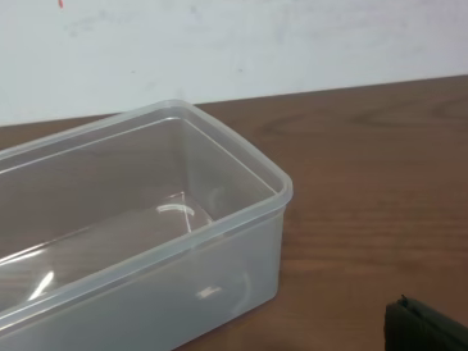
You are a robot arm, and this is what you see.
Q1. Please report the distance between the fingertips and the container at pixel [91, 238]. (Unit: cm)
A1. 31.1 centimeters

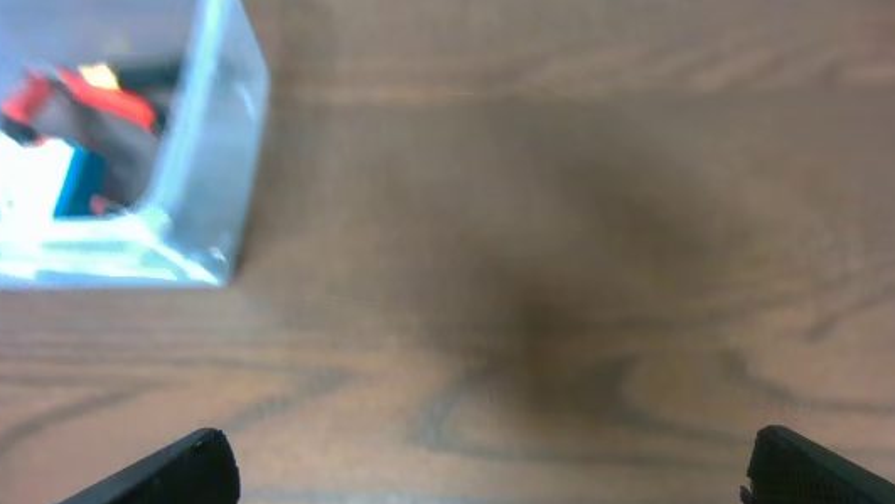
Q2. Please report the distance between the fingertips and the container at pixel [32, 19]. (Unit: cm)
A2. 43.5 centimeters

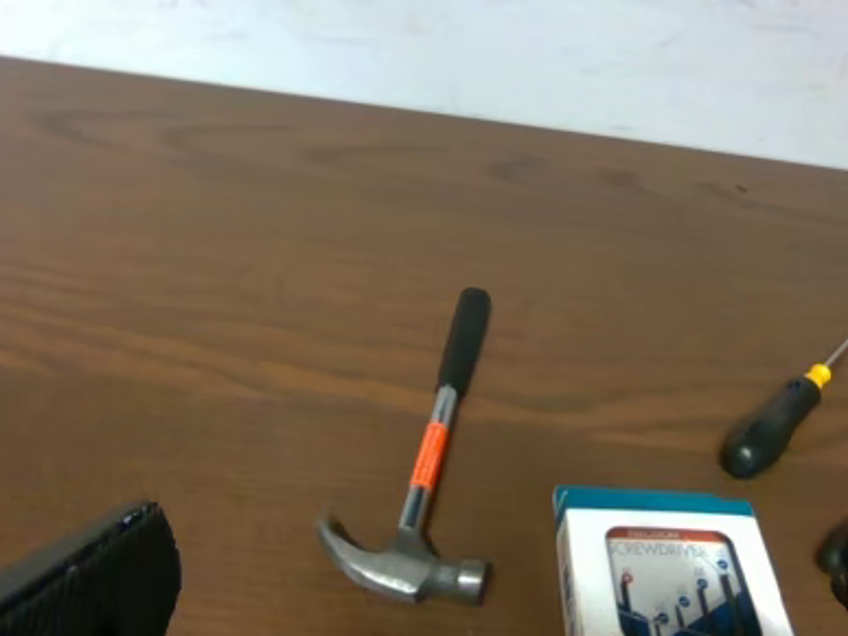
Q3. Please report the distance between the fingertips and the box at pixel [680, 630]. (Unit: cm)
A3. 17.4 centimeters

